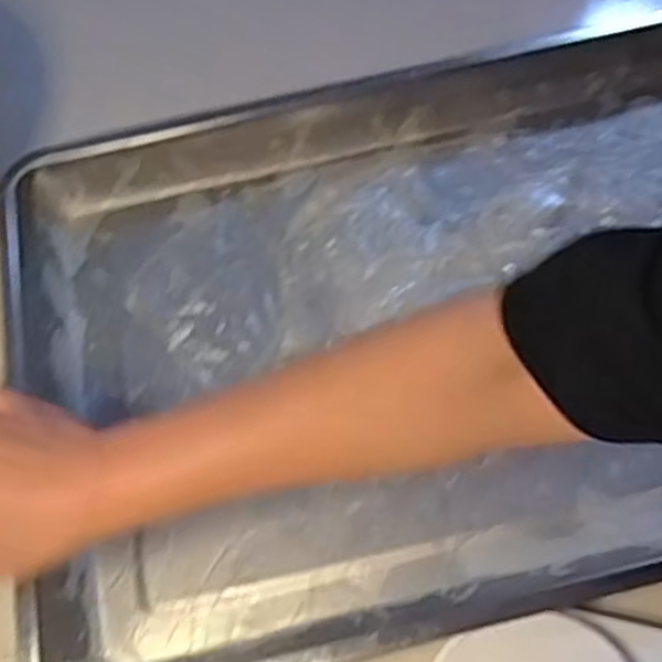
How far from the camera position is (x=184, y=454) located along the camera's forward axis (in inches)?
16.65

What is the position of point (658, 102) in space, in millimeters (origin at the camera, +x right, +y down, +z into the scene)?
(261, -181, 641)

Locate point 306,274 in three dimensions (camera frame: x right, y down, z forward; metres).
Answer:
(-0.015, -0.040, 0.606)

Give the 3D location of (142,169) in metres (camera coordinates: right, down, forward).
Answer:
(-0.137, -0.120, 0.655)

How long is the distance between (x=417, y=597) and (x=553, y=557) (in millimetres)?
89

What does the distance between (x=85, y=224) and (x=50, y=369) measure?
0.410 ft

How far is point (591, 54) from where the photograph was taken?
25.44 inches

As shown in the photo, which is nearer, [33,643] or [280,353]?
[33,643]

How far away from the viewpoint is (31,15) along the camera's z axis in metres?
1.00

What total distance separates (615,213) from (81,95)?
0.71 m

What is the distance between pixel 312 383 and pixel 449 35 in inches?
34.82

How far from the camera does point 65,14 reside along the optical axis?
1.01m

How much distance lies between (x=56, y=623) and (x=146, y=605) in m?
0.05

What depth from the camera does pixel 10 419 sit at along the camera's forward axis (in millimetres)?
480

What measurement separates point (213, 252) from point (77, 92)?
0.52 meters

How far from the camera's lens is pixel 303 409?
397mm

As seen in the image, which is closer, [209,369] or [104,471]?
[104,471]

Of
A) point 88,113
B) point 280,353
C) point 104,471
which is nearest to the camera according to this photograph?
point 104,471

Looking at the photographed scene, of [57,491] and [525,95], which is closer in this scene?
[57,491]

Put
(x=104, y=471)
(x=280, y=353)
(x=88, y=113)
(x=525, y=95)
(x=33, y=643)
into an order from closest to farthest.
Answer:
(x=104, y=471)
(x=33, y=643)
(x=280, y=353)
(x=525, y=95)
(x=88, y=113)

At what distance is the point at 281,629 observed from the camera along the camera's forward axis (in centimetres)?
51.9

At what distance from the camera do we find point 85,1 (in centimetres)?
101.2

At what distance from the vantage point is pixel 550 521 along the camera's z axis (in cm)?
51.8
